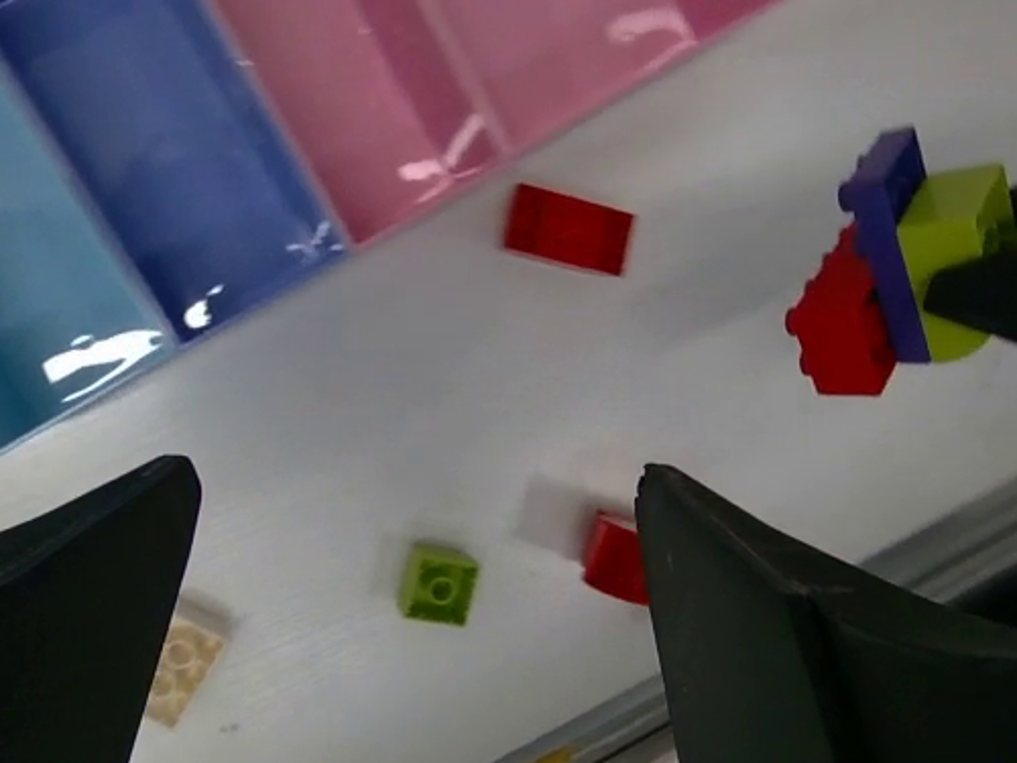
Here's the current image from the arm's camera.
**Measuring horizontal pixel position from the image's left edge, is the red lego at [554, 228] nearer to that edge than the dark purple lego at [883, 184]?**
yes

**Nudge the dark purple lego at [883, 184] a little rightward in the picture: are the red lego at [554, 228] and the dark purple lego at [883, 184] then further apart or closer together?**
further apart

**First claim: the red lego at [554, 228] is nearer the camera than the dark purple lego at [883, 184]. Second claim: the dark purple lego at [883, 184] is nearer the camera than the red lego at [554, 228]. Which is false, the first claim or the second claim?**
the first claim

